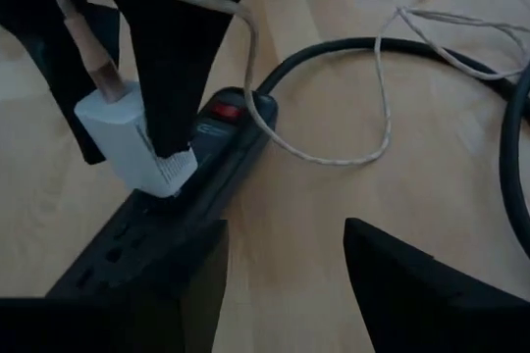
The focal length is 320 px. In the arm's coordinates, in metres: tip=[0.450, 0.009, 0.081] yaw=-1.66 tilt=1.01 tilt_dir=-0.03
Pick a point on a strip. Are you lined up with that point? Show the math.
Strip: pixel (174, 226)
Spot straight below the gripper: (287, 297)
Gap right in the image ≈ -0.052 m
Gap up in the image ≈ 0.021 m
Image right, in the arm's axes = (cos(yaw), sin(yaw)) = (cos(-1.66), sin(-1.66)) = (-0.089, -0.996)
Image up, in the arm's axes = (-sin(yaw), cos(yaw)) = (0.996, -0.089)
Move = gap right * image right + gap up * image up = -0.052 * (-0.089, -0.996) + 0.021 * (0.996, -0.089) = (0.026, 0.050) m
Target = tip + move = (0.450, 0.009) + (0.026, 0.050) = (0.476, 0.059) m
Length of the move = sqrt(0.026^2 + 0.050^2) = 0.056 m
Lined up (within 0.02 m)? 0.056 >= 0.02, so no
